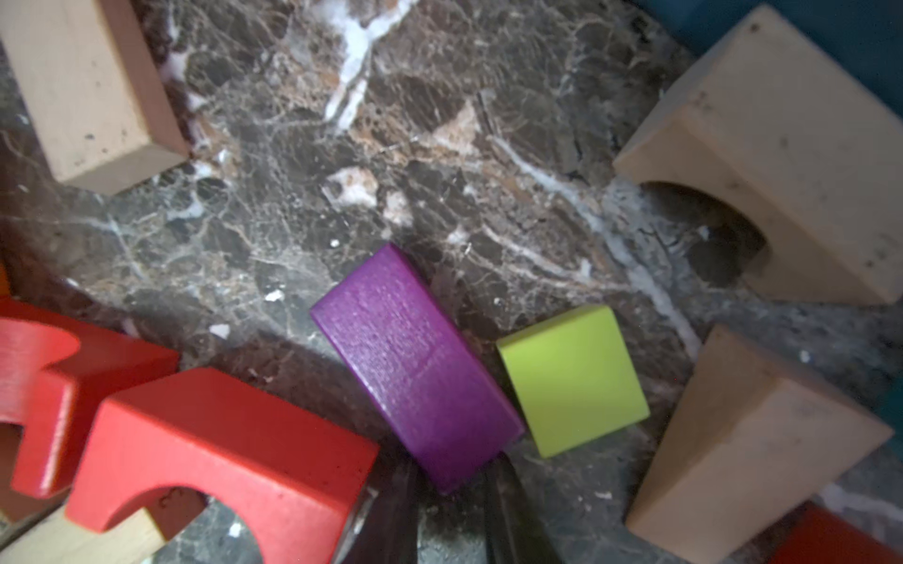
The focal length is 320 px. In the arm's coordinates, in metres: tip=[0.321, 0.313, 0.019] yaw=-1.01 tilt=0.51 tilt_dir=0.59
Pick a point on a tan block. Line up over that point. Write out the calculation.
Tan block: at (766, 433)
Going straight down, the gripper lands at: (449, 470)
Offset right in the image: about 0.077 m
Offset up in the image: about 0.018 m
Image right, in the arm's axes = (cos(yaw), sin(yaw)) = (cos(-1.01), sin(-1.01)) = (0.532, -0.847)
Image up, in the arm's axes = (-sin(yaw), cos(yaw)) = (0.847, 0.532)
Move = offset right * image right + offset up * image up = 0.077 * (0.532, -0.847) + 0.018 * (0.847, 0.532) = (0.056, -0.056) m
Target = tip + move = (0.321, 0.313) + (0.056, -0.056) = (0.377, 0.257) m
Distance to move = sqrt(0.056^2 + (-0.056)^2) = 0.079 m
Lined up to begin with (within 0.02 m)? 0.079 >= 0.02, so no
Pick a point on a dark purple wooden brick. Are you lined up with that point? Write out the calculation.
Dark purple wooden brick: at (449, 414)
Going straight down, the gripper lands at: (449, 470)
Offset right in the image: about 0.001 m
Offset up in the image: about 0.020 m
Image right, in the arm's axes = (cos(yaw), sin(yaw)) = (cos(-1.01), sin(-1.01)) = (0.532, -0.847)
Image up, in the arm's axes = (-sin(yaw), cos(yaw)) = (0.847, 0.532)
Move = offset right * image right + offset up * image up = 0.001 * (0.532, -0.847) + 0.020 * (0.847, 0.532) = (0.017, 0.010) m
Target = tip + move = (0.321, 0.313) + (0.017, 0.010) = (0.338, 0.323) m
Distance to move = sqrt(0.017^2 + 0.010^2) = 0.01972 m
Lined up (within 0.02 m)? 0.01972 < 0.02, so yes
